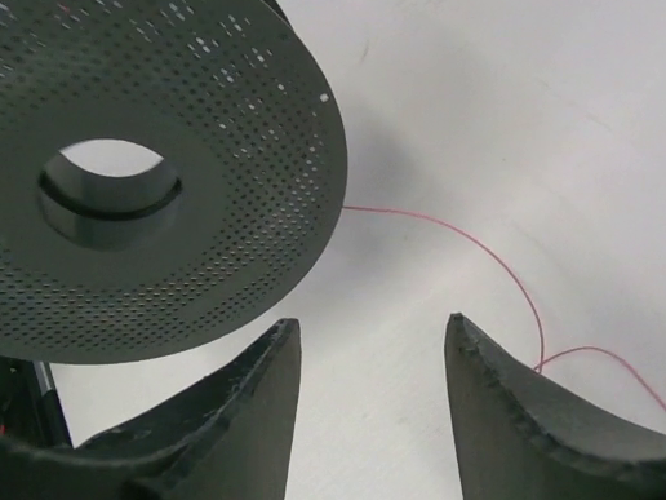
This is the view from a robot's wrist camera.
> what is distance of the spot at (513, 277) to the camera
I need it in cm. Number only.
32.8
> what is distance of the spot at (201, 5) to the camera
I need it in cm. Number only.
18.6
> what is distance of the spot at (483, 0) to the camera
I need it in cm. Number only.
42.6
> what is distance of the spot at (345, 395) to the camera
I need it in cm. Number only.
35.3
